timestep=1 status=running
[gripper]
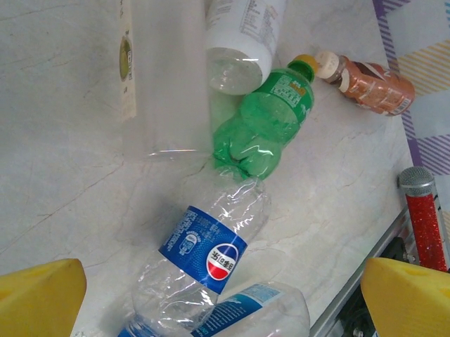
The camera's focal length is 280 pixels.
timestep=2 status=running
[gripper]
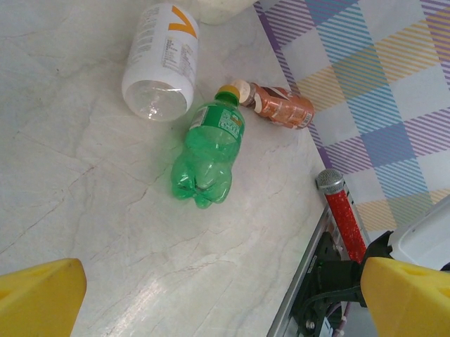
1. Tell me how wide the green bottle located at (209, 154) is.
about 59 millimetres
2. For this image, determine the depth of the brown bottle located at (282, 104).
about 429 millimetres
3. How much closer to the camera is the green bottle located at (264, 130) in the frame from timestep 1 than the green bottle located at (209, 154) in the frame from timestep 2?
38 millimetres
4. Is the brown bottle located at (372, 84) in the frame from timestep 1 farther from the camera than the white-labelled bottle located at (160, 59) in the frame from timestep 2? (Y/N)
Y
